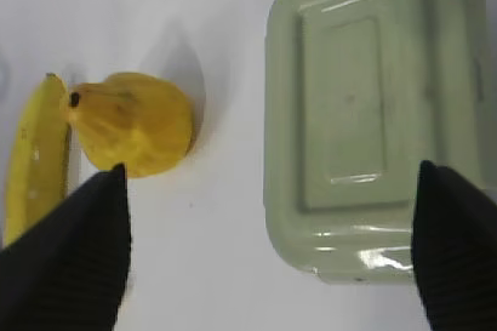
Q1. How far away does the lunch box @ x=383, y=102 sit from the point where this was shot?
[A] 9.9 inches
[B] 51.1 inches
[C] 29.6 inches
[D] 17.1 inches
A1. A

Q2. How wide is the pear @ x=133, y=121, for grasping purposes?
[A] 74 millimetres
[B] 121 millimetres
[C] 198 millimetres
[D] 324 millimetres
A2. A

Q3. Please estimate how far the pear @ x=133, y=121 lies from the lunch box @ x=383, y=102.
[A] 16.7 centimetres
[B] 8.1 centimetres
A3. A

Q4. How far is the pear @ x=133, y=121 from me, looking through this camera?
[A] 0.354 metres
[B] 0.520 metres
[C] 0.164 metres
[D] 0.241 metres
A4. A

